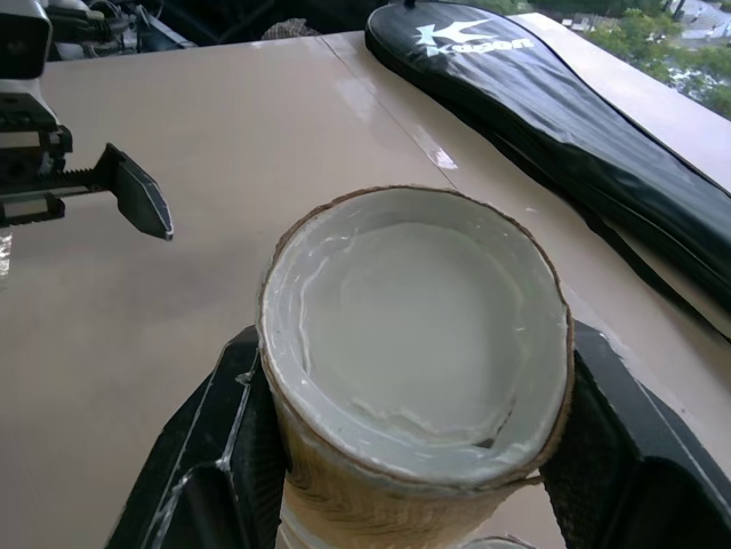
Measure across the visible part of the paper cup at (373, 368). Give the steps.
Physical size ≈ 4.5 cm
Edge pixels: (265, 371), (571, 363)
Apparent size = √((571 - 265)² + (371 - 363)²) = 306 px
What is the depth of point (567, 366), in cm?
6.6
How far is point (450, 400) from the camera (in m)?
0.068
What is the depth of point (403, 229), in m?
0.081
